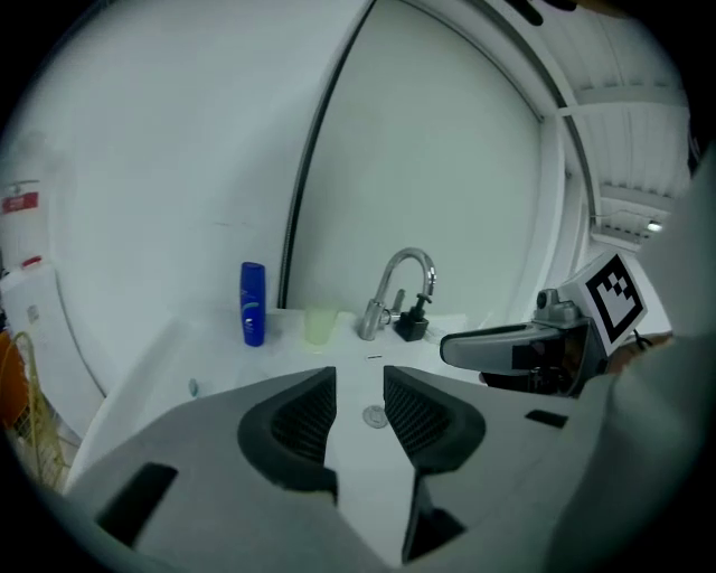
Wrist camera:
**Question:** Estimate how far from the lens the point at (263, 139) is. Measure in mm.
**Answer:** 274 mm

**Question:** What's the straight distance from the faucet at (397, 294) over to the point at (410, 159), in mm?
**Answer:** 501 mm

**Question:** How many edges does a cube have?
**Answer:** A cube has 12 edges.

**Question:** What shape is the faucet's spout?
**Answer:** A curved arch, like a hook

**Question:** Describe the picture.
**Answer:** A wide-angle view past a gripper's two dark-padded jaws shows a white sink with a chrome faucet, a blue bottle and a pale yellow-green cup, with another gripper-like device at the right.

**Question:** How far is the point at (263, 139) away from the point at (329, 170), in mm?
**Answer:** 228 mm

